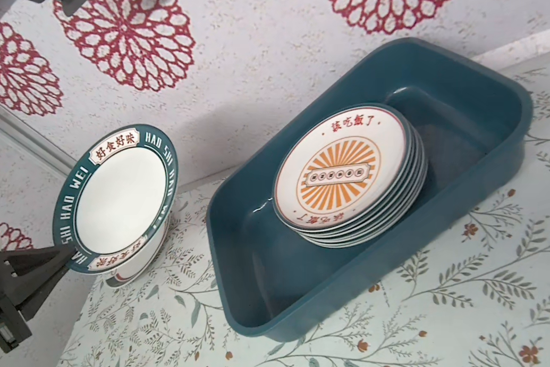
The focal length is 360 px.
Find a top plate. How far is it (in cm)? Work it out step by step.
Position in the image: (341, 166)
Opposite edges: (278, 215), (401, 122)
Size in the image = √((401 − 278)² + (215 − 122)²) = 154 px
True size ≈ 17.6 cm
Depth = focal length × true size / size in the image = 360 × 17.6 / 154 = 41.1 cm
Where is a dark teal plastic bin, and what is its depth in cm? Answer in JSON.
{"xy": [288, 282], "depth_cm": 44.1}
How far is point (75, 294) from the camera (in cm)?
77.6
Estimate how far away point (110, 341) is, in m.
0.597
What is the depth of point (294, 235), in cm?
47.4
